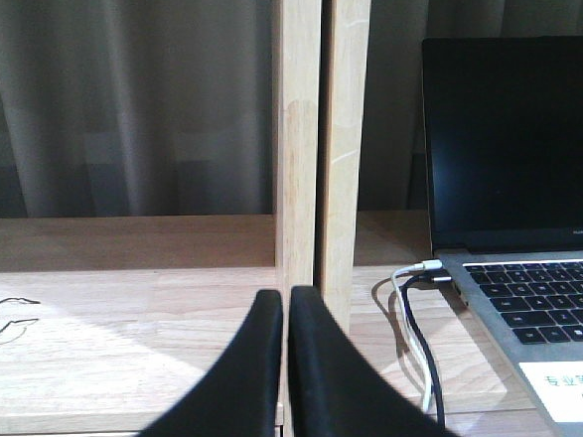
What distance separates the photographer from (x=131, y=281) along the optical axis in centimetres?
46.1

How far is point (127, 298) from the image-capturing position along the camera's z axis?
43.6cm

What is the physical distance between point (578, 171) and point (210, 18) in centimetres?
44.2

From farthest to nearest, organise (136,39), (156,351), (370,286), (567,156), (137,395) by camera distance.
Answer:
1. (136,39)
2. (567,156)
3. (370,286)
4. (156,351)
5. (137,395)

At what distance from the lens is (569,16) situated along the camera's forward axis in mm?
609

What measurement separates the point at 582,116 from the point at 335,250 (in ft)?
1.217

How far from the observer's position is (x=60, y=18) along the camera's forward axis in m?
0.565

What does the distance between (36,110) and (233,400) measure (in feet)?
2.067

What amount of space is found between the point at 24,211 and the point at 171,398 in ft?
1.444

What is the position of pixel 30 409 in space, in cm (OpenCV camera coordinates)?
(-16.8, 12.3, 32.3)

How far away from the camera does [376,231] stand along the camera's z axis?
562 mm

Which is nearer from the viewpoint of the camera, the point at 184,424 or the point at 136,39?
the point at 184,424

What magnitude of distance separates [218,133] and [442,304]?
0.358m

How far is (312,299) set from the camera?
0.362ft

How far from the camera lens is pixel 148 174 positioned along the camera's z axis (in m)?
0.650

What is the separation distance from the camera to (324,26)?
9.48 inches

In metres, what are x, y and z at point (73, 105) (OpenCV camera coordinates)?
(-0.269, -0.140, 0.605)

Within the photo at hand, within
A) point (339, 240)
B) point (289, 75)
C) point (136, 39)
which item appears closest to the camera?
point (289, 75)

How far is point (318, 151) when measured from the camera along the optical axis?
0.271 m

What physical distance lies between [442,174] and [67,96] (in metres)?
0.452

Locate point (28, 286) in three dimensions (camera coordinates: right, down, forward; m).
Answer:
(-0.241, 0.062, 0.454)

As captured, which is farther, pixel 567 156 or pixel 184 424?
pixel 567 156

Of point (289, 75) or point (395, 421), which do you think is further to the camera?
point (289, 75)
